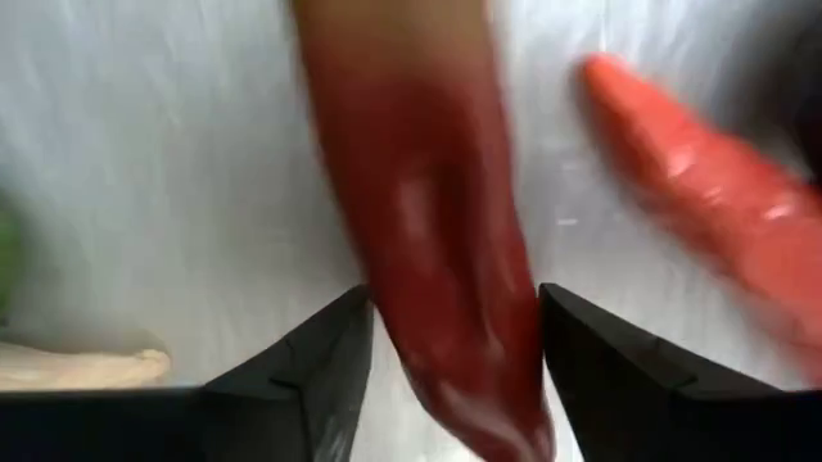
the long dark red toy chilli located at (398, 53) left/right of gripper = Left.
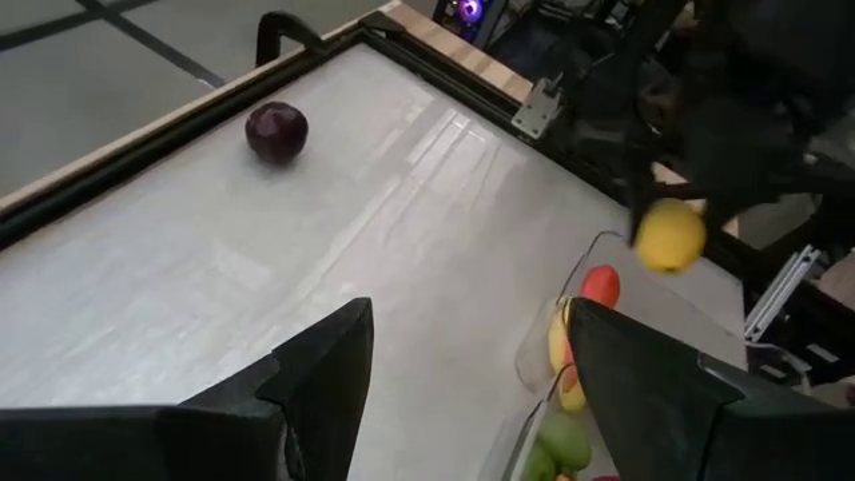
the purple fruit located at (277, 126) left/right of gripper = Left.
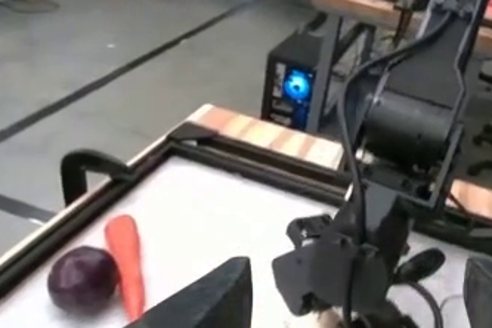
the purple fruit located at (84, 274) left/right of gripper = Left.
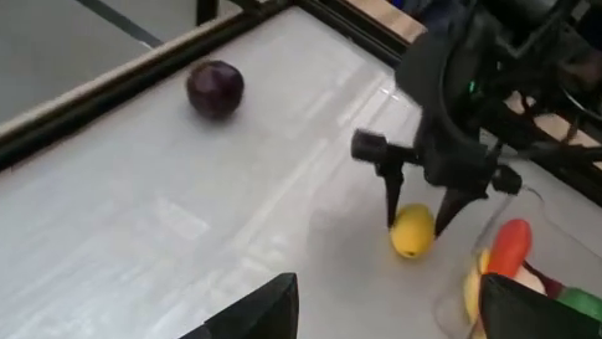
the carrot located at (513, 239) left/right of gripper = Right.
